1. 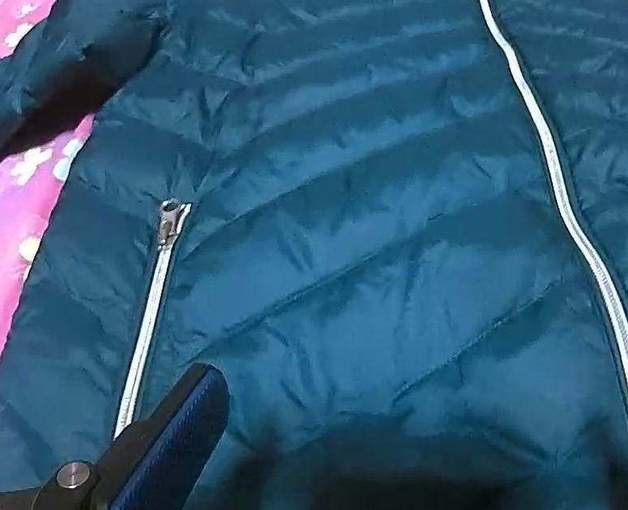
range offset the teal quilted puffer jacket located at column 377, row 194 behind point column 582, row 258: 4 centimetres
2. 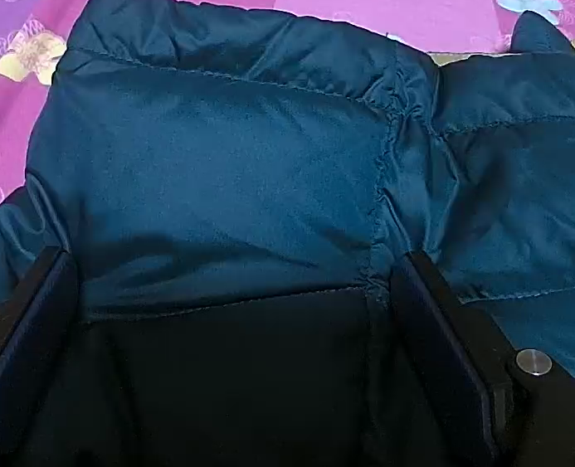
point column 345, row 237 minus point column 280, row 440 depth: 3 centimetres
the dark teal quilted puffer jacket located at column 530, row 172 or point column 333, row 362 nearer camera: Point column 333, row 362
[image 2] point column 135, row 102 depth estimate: 14 centimetres
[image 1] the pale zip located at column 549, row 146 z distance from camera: 22 centimetres
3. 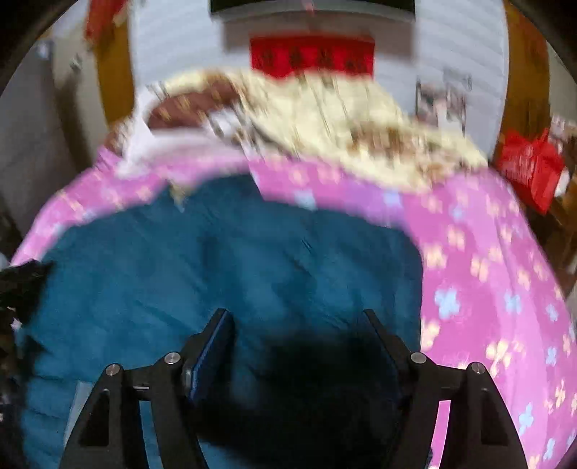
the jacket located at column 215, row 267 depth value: 21 centimetres
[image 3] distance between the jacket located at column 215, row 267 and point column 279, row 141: 40 centimetres
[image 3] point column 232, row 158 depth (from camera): 51 centimetres
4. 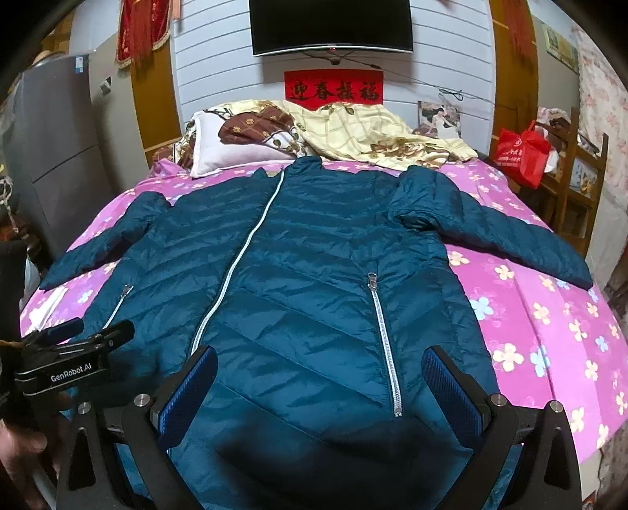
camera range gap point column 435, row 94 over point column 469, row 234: 54 centimetres
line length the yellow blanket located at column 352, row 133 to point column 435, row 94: 57 centimetres
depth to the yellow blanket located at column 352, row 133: 91 centimetres
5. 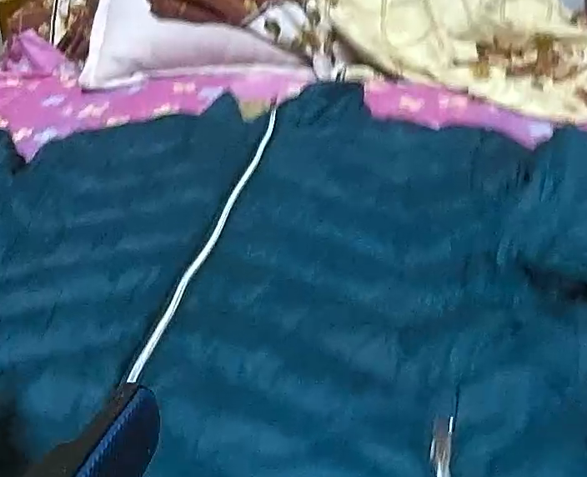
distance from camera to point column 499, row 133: 49 centimetres
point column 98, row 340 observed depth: 31 centimetres
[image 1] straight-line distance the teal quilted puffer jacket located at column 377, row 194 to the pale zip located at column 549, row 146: 9 centimetres
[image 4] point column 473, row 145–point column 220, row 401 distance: 154 centimetres
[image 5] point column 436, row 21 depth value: 91 centimetres
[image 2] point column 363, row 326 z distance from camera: 13 centimetres
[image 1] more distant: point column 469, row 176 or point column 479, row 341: Point column 469, row 176
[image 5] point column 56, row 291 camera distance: 35 centimetres
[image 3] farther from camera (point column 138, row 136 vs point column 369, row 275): Point column 138, row 136
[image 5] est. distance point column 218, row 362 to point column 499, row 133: 38 centimetres
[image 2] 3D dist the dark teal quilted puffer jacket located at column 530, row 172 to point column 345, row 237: 7 centimetres
